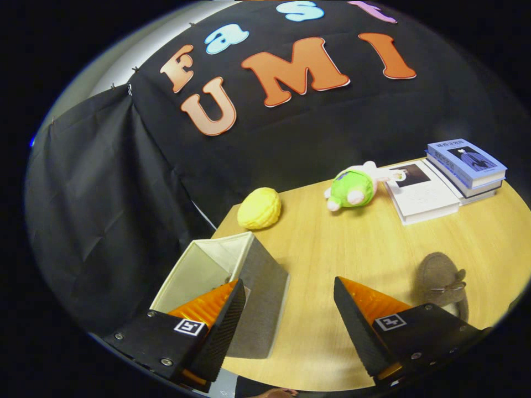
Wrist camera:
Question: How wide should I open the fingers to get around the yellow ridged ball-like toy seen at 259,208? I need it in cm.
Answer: 14.8 centimetres

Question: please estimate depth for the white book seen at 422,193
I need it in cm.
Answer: 37.8 centimetres

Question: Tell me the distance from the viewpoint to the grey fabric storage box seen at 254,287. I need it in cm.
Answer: 27.6 centimetres

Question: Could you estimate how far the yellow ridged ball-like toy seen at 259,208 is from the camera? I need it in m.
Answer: 0.574 metres

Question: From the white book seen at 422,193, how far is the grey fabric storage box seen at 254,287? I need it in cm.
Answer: 46.4 centimetres

